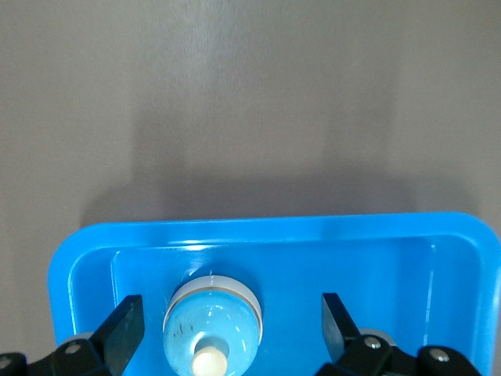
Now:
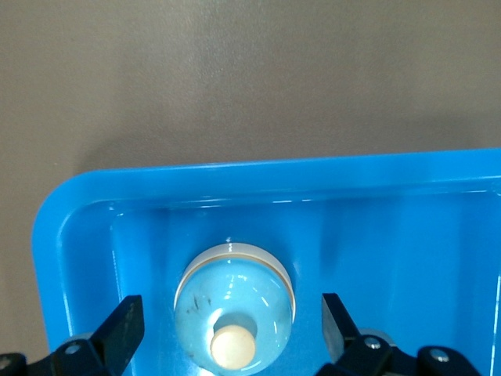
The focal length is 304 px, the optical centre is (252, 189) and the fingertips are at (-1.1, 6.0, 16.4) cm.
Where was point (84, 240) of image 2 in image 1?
[90, 275]
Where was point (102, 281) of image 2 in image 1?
[103, 306]
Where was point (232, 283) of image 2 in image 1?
[211, 311]
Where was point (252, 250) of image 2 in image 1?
[229, 282]
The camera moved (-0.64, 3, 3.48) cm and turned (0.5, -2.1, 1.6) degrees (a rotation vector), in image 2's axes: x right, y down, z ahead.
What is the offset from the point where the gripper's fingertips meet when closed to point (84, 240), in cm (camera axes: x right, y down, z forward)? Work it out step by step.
Same point in image 1: (90, 275)
Lens distortion: small
Without the rotation = (90, 275) rotated by (-0.5, 2.1, -1.6) degrees = (106, 281)
Parallax in y = 281 - 240 = 41 px
Pixels from centre = 281 - 189 = 92 px
Depth = (focal length × move down - pixels from centre × move ahead) / parallax = (304 × 3 - 92 × 3.48) / 41 = (912 - 320.16) / 41 = 591.84 / 41 = 14.4 cm
Right of the camera = (x - centre x) × depth / focal length = (84 - 252) × 14.4 / 304 = -8.0 cm
Down from the camera = (y - centre y) × depth / focal length = (240 - 189) × 14.4 / 304 = 2.4 cm
Offset = (right, down, depth) - fingertips = (-8.0, 2.4, 14.4) - (-1.1, 6.0, 16.4) = (-6.9, -3.6, -2.0) cm
Is that point where the fingertips would close? no
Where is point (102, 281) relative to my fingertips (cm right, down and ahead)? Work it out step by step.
Same point in image 1: (103, 306)
Lens distortion: small
Without the rotation = (103, 306) rotated by (-0.5, 2.1, -1.6) degrees = (119, 311)
Parallax in y = 311 - 281 = 30 px
Pixels from centre = 311 - 189 = 122 px
Depth = (focal length × move down - pixels from centre × move ahead) / parallax = (304 × 3 - 122 × 3.48) / 30 = (912 - 424.56) / 30 = 487.44 / 30 = 16.2 cm
Right of the camera = (x - centre x) × depth / focal length = (102 - 252) × 16.2 / 304 = -8.0 cm
Down from the camera = (y - centre y) × depth / focal length = (281 - 189) × 16.2 / 304 = 4.9 cm
Offset = (right, down, depth) - fingertips = (-8.0, 4.9, 16.2) - (-1.1, 6.0, 16.4) = (-6.9, -1.1, -0.2) cm
Is that point where the fingertips would close? no
